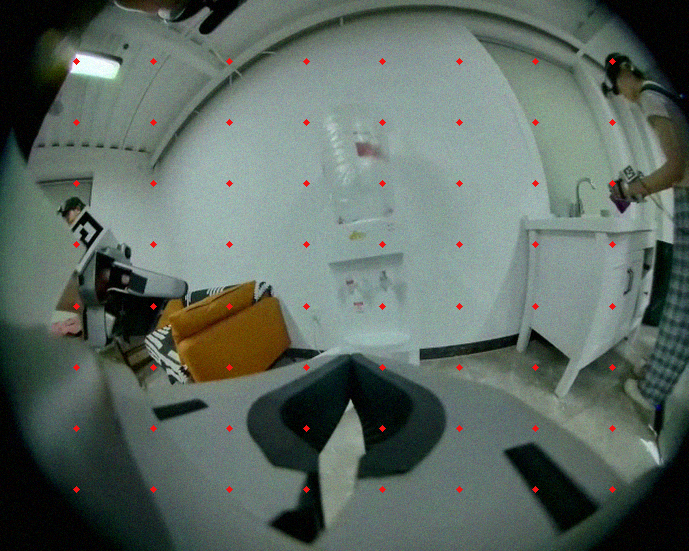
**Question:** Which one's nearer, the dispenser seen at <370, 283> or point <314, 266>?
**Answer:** The dispenser seen at <370, 283>.

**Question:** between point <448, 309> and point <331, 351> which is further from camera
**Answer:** Point <448, 309>.

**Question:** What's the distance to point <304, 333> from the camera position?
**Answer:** 1113 mm.

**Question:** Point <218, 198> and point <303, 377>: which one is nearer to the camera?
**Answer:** Point <303, 377>.

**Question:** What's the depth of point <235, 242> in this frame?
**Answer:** 1109 mm.

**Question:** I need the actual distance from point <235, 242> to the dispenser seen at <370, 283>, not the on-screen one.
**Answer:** 1142 mm.

